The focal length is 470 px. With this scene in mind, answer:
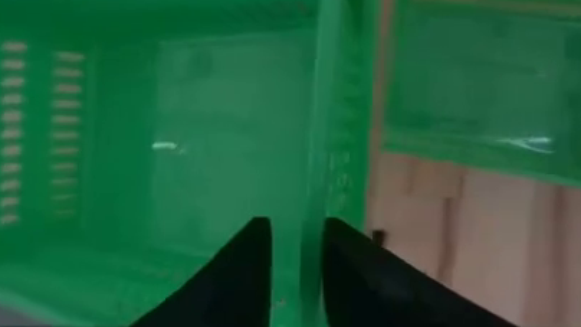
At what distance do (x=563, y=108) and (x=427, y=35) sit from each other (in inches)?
3.77

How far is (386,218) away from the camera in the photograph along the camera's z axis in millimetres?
328

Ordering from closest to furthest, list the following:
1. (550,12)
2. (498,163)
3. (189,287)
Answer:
(189,287), (498,163), (550,12)

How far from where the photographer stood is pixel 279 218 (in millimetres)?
195

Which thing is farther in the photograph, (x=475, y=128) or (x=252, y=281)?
(x=475, y=128)

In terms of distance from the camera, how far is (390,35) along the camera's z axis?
321 mm

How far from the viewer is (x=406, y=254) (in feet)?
1.068

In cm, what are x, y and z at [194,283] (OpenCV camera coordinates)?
(-1.5, 1.8, 7.1)

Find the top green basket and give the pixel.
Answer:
(143, 127)

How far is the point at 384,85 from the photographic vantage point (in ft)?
1.058

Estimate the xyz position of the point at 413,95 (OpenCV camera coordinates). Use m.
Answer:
(0.082, -0.046, 0.319)

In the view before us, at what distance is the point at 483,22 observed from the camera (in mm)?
308

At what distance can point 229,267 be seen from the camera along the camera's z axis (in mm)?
76

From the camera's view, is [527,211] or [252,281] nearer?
[252,281]

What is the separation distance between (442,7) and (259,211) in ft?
0.648

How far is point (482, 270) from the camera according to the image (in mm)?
316

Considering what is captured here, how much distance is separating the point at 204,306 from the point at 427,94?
28.2cm
